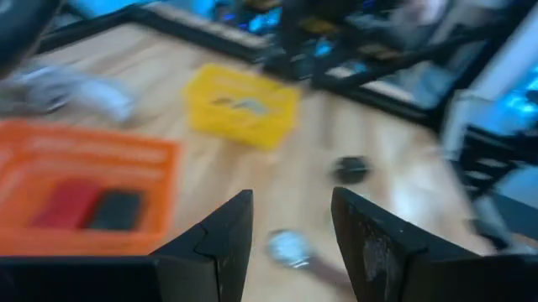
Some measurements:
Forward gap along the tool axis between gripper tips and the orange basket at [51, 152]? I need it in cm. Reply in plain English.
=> To be level with the orange basket at [51, 152], the gripper must still advance 14.6 centimetres.
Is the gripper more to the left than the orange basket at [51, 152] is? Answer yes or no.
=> no
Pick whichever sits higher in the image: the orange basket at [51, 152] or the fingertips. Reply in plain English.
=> In the image, the orange basket at [51, 152] appears higher than the fingertips.
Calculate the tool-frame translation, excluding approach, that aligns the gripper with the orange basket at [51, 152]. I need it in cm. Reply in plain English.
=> The in-plane displacement from the gripper axis to the orange basket at [51, 152] amounts to 22.1 centimetres left and 3.1 centimetres down.
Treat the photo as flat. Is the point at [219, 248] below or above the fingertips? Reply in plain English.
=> The point at [219, 248] appears below the fingertips in the photo.
